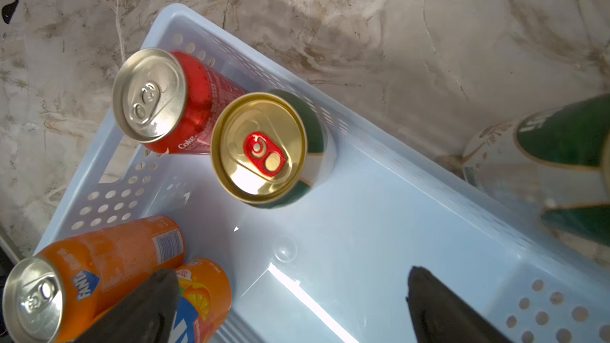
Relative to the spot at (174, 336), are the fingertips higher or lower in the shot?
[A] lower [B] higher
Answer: [B]
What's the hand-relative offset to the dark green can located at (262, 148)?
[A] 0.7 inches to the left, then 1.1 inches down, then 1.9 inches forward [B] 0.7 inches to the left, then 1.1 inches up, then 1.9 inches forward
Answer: [B]
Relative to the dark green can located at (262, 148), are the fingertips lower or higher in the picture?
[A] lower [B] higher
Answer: [A]
